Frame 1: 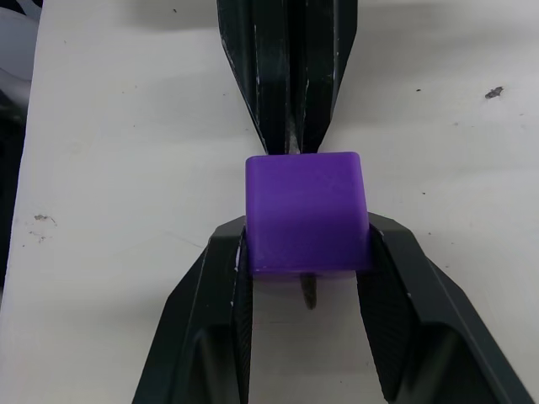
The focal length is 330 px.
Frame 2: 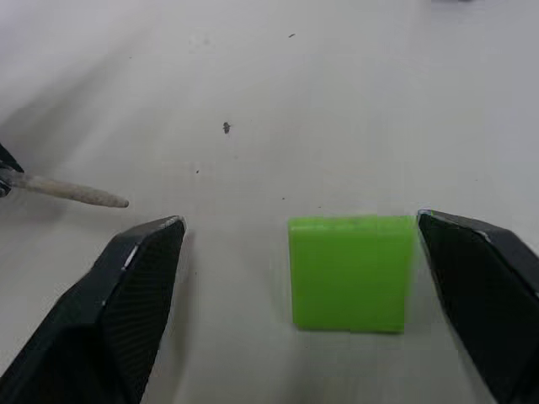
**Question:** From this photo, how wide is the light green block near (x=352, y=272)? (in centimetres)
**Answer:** 3

